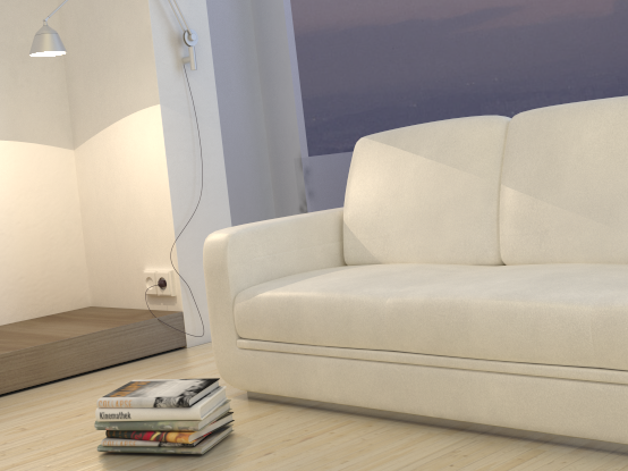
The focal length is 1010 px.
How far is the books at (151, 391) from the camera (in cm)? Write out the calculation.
Opposite edges: (105, 395), (214, 391)
True size ≈ 31.9 cm
Apparent size = √((214 - 105)² + (395 - 391)²) = 109 px
Depth = focal length × true size / apparent size = 1010 × 31.9 / 109 = 295.6 cm
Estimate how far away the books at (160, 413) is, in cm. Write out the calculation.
Opposite edges: (95, 419), (226, 396)
True size ≈ 38.8 cm
Apparent size = √((226 - 95)² + (419 - 396)²) = 133 px
Depth = focal length × true size / apparent size = 1010 × 38.8 / 133 = 294.6 cm
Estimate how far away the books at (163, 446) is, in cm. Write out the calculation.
Opposite edges: (97, 450), (229, 435)
True size ≈ 38.6 cm
Apparent size = √((229 - 97)² + (450 - 435)²) = 133 px
Depth = focal length × true size / apparent size = 1010 × 38.6 / 133 = 293.1 cm
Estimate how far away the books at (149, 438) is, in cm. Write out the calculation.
Opposite edges: (104, 438), (207, 438)
True size ≈ 30.0 cm
Apparent size = 207 - 104 = 103 px
Depth = focal length × true size / apparent size = 1010 × 30.0 / 103 = 294.2 cm
